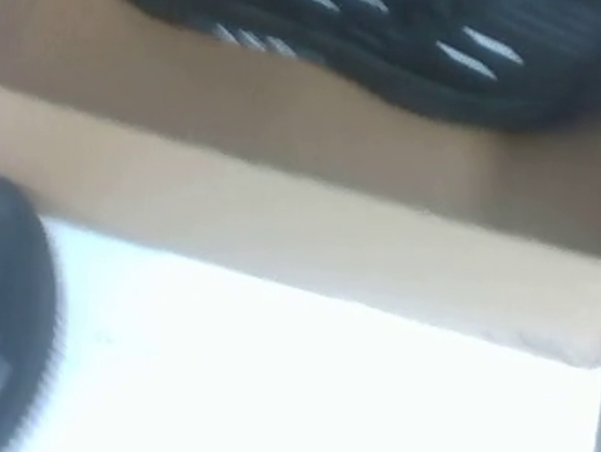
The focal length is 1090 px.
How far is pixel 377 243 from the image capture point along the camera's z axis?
1.291ft

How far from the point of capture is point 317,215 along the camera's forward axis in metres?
0.381

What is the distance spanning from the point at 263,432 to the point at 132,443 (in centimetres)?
5.4

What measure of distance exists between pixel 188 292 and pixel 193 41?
0.121 m

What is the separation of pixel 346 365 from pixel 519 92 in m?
0.146

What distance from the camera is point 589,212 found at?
1.640 feet

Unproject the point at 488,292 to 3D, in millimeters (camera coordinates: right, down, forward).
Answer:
(71, 25, 415)

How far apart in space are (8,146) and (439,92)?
199mm

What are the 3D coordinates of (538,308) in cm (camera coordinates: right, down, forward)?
(9.0, 3.1, 42.0)

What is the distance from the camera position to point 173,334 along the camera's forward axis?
46.8cm

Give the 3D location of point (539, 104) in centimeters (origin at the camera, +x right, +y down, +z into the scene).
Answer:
(10.8, -5.5, 49.7)

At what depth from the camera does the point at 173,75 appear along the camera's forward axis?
501mm

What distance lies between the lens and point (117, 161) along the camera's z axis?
1.252 ft

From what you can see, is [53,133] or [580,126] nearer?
[53,133]

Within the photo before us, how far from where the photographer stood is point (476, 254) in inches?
14.89

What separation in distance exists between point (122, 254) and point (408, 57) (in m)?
0.155

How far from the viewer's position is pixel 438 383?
1.554 feet

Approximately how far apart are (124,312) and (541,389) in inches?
7.18

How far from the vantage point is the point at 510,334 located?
1.513ft
